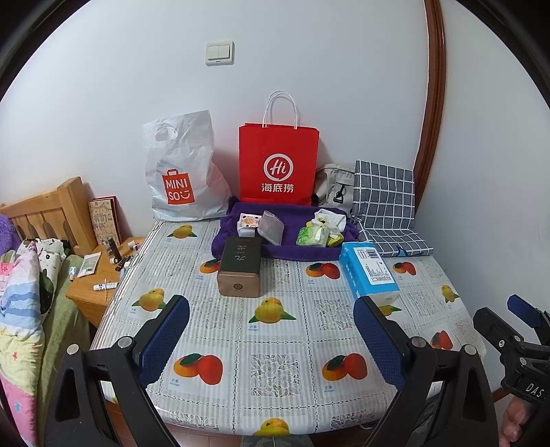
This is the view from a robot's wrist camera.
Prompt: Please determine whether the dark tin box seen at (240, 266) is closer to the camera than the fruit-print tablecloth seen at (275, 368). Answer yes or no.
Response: No

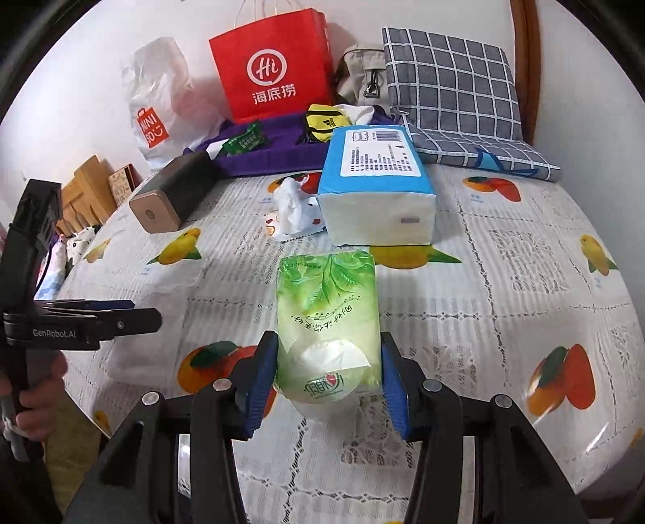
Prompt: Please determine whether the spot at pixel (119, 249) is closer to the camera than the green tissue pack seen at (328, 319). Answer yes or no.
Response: No

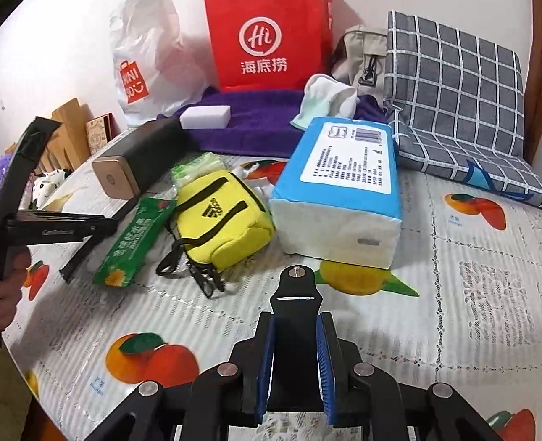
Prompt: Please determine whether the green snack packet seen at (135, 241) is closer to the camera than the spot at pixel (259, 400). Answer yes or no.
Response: No

